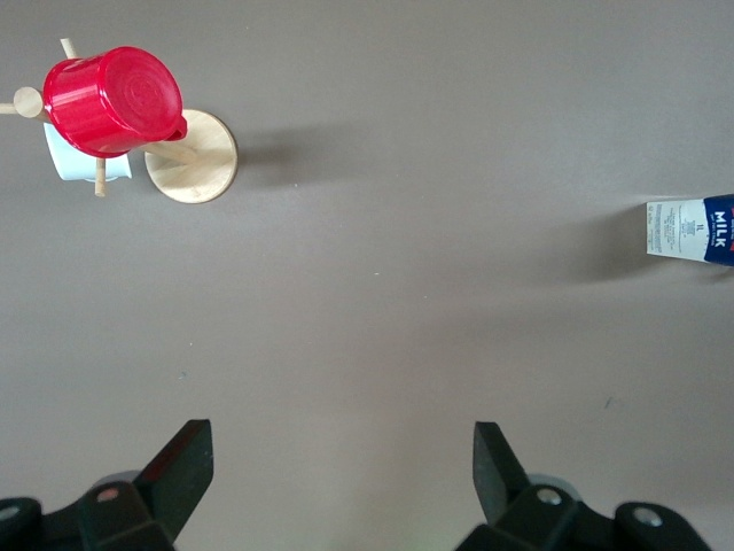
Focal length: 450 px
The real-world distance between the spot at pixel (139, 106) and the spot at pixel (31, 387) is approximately 55.9 cm.
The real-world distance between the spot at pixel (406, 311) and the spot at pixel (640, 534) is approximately 54.3 cm.
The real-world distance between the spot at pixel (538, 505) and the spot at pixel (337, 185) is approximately 54.8 cm.
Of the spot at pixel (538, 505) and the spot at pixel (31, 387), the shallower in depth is the spot at pixel (538, 505).
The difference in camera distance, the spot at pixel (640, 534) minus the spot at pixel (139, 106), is -23.4 cm.
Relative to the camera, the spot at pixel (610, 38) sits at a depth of 57.6 cm.
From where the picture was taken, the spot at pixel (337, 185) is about 61.1 cm away.
